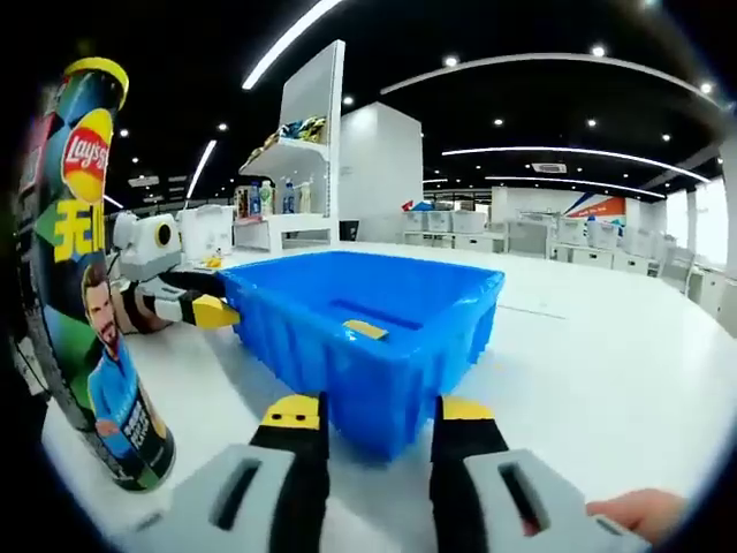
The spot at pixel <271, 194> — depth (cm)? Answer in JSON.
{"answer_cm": 103.7}

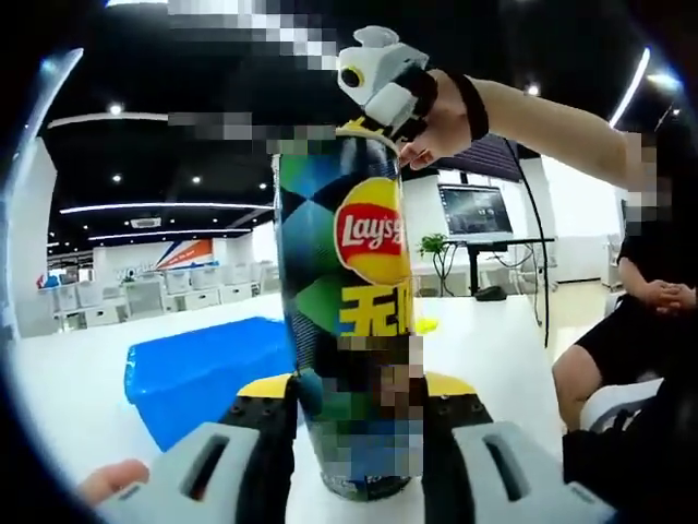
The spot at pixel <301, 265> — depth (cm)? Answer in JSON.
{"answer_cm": 7.8}

